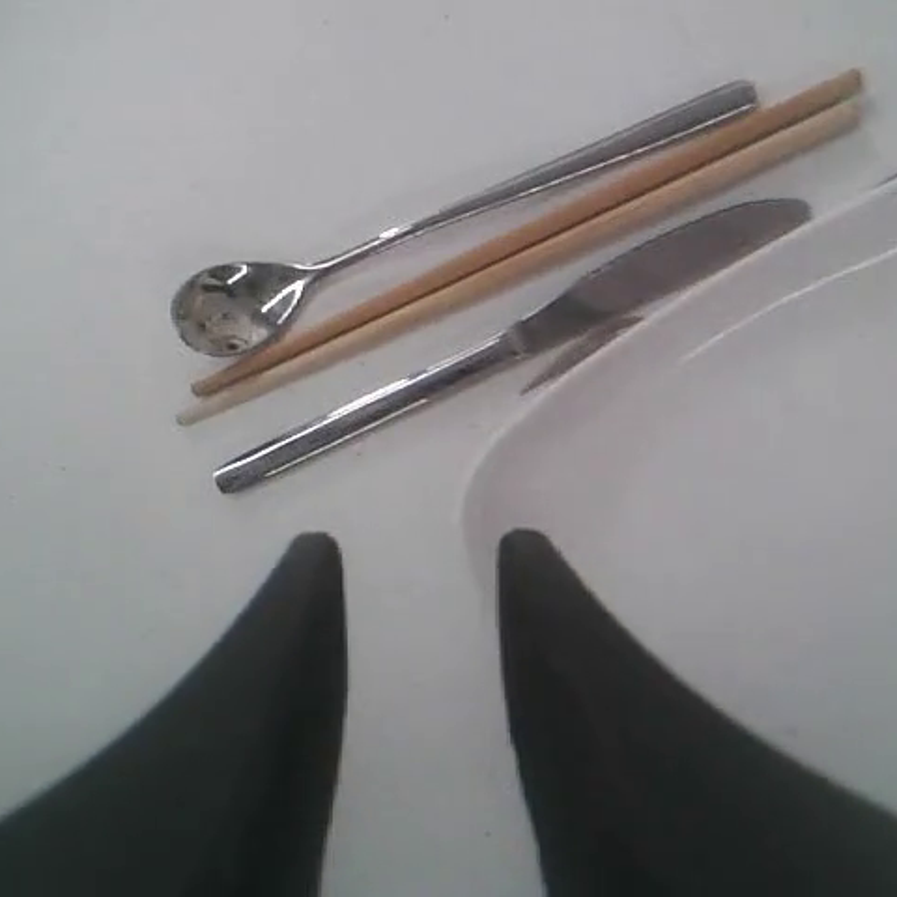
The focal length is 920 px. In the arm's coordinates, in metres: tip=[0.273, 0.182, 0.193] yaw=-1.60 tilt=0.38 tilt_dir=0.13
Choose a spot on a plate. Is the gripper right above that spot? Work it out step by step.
Plate: at (768, 477)
Spot straight below the gripper: (435, 524)
Offset right in the picture ≈ 0.110 m
Offset up in the picture ≈ 0.018 m
Picture right, in the arm's axes = (cos(yaw), sin(yaw)) = (cos(-1.60), sin(-1.60)) = (-0.029, -1.000)
Picture up, in the arm's axes = (-sin(yaw), cos(yaw)) = (1.000, -0.029)
Move = offset right · picture right + offset up · picture up = 0.110 · (-0.029, -1.000) + 0.018 · (1.000, -0.029) = (0.015, -0.111) m
New position = tip + move = (0.273, 0.182) + (0.015, -0.111) = (0.288, 0.071) m
Length of the move = √(0.015² + (-0.111)²) = 0.112 m
Lined up (within 0.02 m)? 0.112 ≥ 0.02, so no
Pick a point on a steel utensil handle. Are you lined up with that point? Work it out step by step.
Steel utensil handle: at (385, 402)
Spot straight below the gripper: (435, 524)
Offset right in the picture ≈ -0.017 m
Offset up in the picture ≈ 0.041 m
Picture right, in the arm's axes = (cos(yaw), sin(yaw)) = (cos(-1.60), sin(-1.60)) = (-0.029, -1.000)
Picture up, in the arm's axes = (-sin(yaw), cos(yaw)) = (1.000, -0.029)
Move = offset right · picture right + offset up · picture up = -0.017 · (-0.029, -1.000) + 0.041 · (1.000, -0.029) = (0.041, 0.016) m
New position = tip + move = (0.273, 0.182) + (0.041, 0.016) = (0.314, 0.198) m
Length of the move = √(0.041² + 0.016²) = 0.044 m
Lined up (within 0.02 m)? 0.044 ≥ 0.02, so no
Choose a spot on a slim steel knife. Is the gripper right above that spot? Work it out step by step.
Slim steel knife: at (681, 256)
Spot straight below the gripper: (435, 524)
Offset right in the picture ≈ 0.080 m
Offset up in the picture ≈ 0.090 m
Picture right, in the arm's axes = (cos(yaw), sin(yaw)) = (cos(-1.60), sin(-1.60)) = (-0.029, -1.000)
Picture up, in the arm's axes = (-sin(yaw), cos(yaw)) = (1.000, -0.029)
Move = offset right · picture right + offset up · picture up = 0.080 · (-0.029, -1.000) + 0.090 · (1.000, -0.029) = (0.088, -0.083) m
New position = tip + move = (0.273, 0.182) + (0.088, -0.083) = (0.361, 0.099) m
Length of the move = √(0.088² + (-0.083)²) = 0.121 m
Lined up (within 0.02 m)? 0.121 ≥ 0.02, so no
